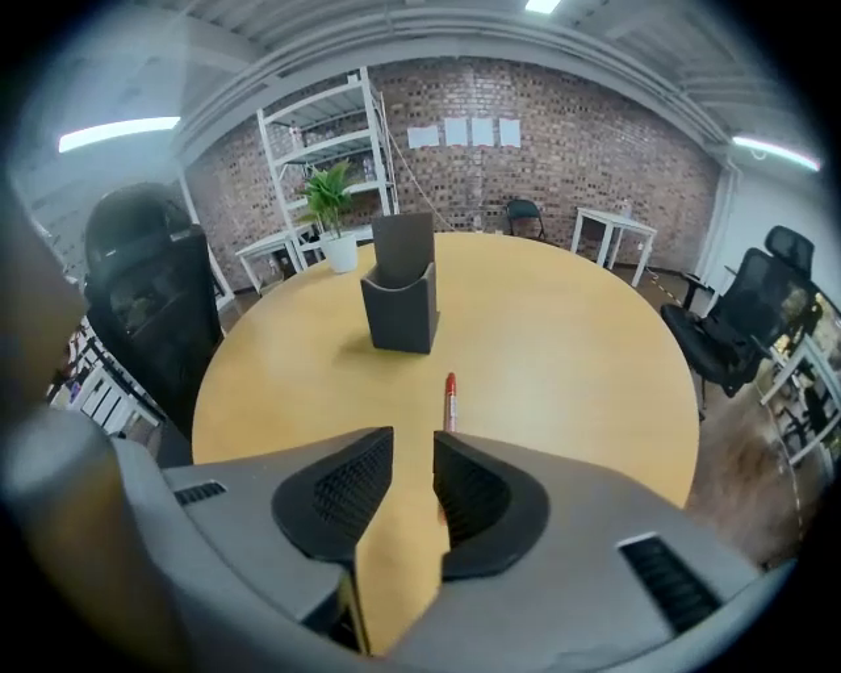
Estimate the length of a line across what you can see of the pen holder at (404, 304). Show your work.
Actual span ≈ 17.5 cm
Edges: (395, 215), (402, 351)
Apparent span = sqrt((402 - 395)^2 + (351 - 215)^2) = 136 px
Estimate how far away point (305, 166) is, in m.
1.571
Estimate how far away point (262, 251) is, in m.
1.818
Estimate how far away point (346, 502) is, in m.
0.062
